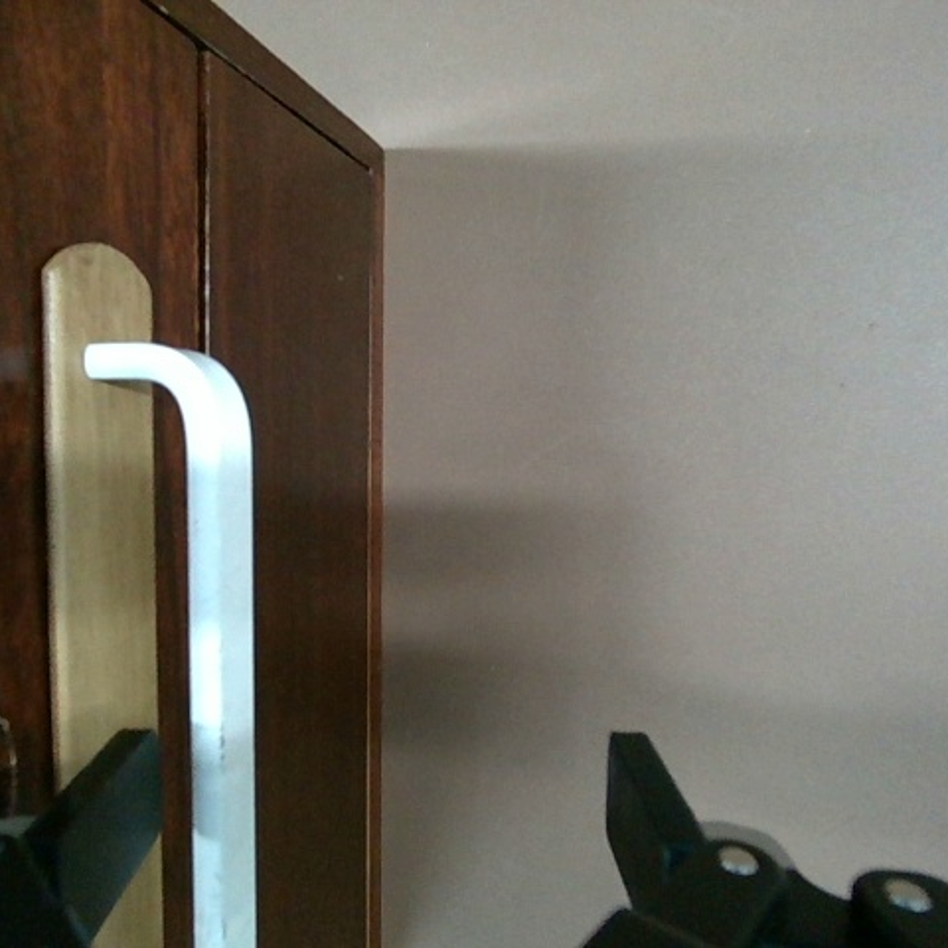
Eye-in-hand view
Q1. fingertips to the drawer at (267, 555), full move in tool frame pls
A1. 3.8 cm to the left / 3.5 cm up / 6.6 cm forward.

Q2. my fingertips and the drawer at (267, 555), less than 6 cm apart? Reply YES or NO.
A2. NO.

